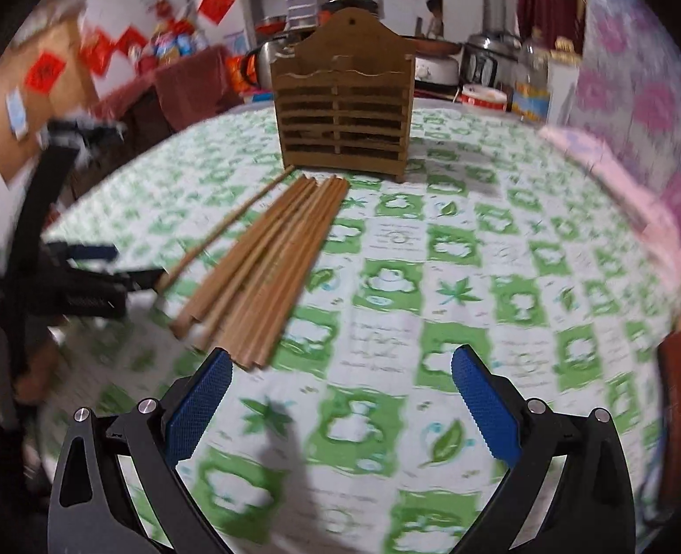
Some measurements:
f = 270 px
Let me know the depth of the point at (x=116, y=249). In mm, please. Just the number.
216

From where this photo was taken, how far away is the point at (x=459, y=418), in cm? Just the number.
11.3

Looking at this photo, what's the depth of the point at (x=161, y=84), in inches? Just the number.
41.7

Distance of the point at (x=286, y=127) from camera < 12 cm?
no

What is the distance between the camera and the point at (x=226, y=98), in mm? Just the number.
1688

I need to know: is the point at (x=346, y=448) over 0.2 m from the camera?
no

